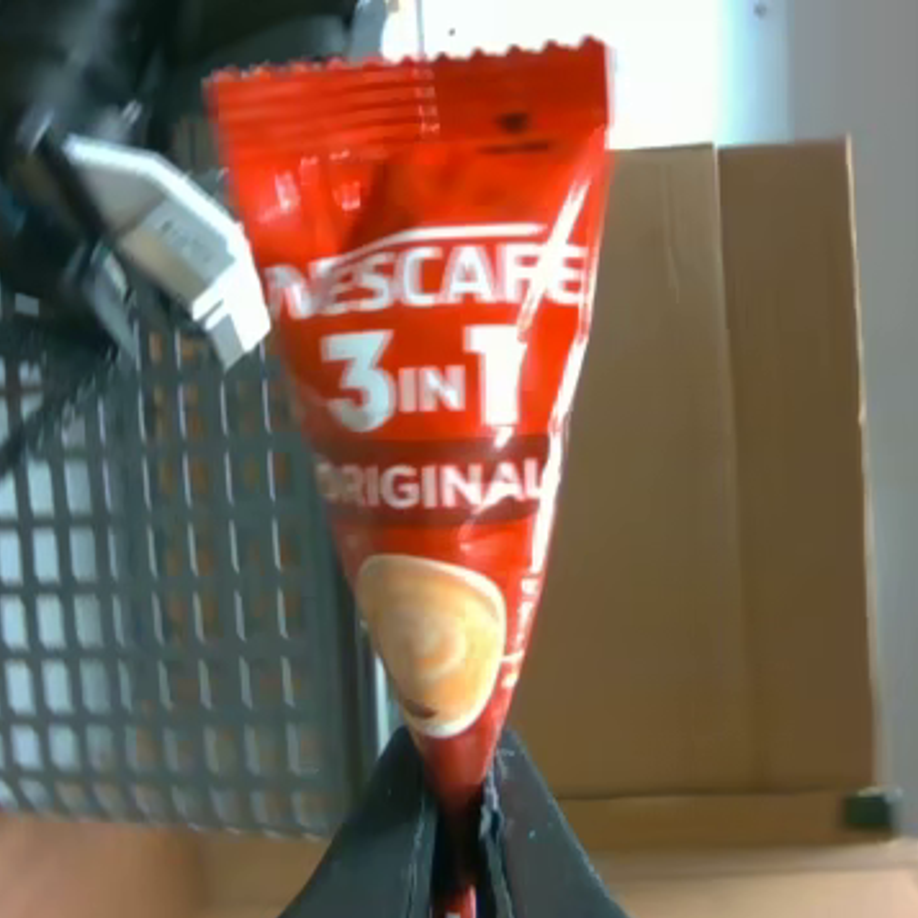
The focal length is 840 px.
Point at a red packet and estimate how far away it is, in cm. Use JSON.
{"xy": [417, 137], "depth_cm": 6.8}
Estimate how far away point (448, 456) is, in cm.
6.8
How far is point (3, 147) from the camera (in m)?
0.23
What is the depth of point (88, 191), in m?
0.26
